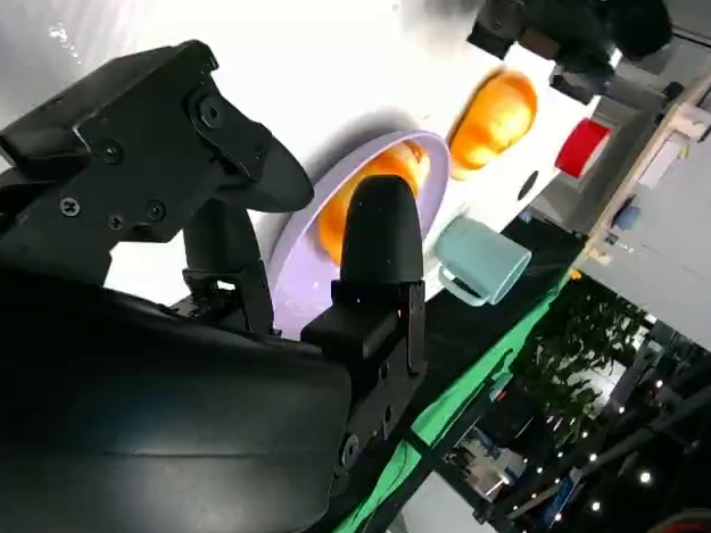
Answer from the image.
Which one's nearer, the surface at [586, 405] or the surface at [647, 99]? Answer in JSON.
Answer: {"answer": "surface at [647, 99]"}
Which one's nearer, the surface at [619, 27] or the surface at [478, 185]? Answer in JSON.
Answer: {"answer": "surface at [619, 27]"}
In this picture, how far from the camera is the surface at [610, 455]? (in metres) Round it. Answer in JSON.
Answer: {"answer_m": 3.9}
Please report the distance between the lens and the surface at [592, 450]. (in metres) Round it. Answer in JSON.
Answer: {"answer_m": 4.0}
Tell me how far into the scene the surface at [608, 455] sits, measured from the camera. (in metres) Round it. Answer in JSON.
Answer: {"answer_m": 3.9}
